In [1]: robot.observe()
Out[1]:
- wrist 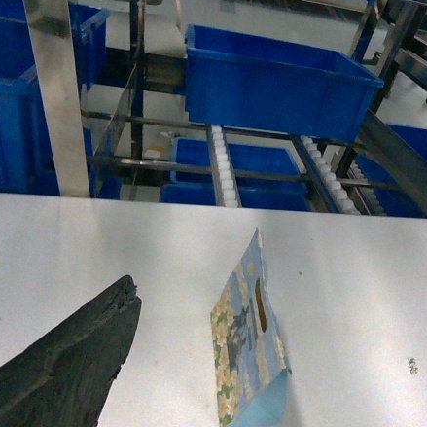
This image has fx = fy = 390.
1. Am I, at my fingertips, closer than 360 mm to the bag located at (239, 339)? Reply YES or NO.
YES
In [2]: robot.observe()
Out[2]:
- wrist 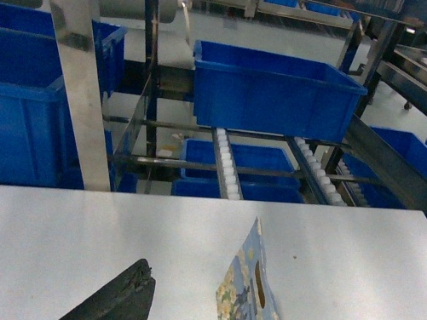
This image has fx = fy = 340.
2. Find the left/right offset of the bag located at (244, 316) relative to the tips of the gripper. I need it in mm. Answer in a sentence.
The left/right displacement of the bag located at (244, 316) relative to the tool tip is 28 mm to the left.
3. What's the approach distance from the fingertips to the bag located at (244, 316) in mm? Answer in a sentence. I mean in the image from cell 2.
The forward offset of the bag located at (244, 316) from the gripper's fingertips along the gripper's pointing direction is 153 mm.
